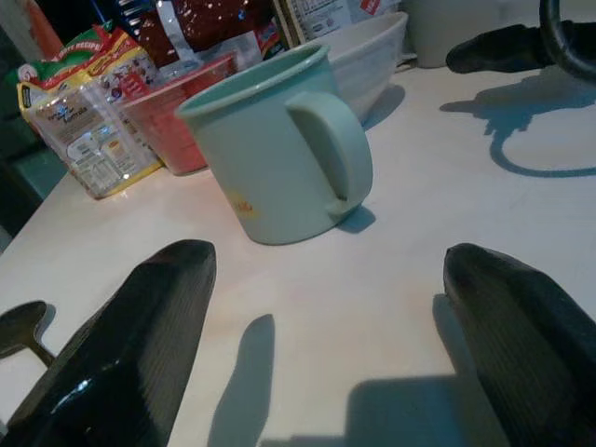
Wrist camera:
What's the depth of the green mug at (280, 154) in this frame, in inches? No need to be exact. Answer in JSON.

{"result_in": 7}

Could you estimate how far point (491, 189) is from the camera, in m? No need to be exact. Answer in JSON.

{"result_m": 0.17}

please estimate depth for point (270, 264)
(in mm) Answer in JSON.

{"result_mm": 191}

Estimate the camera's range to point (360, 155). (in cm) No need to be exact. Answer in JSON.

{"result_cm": 16}

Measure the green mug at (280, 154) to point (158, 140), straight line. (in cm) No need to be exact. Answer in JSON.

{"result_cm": 24}

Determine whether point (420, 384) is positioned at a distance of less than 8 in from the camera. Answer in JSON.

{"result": true}

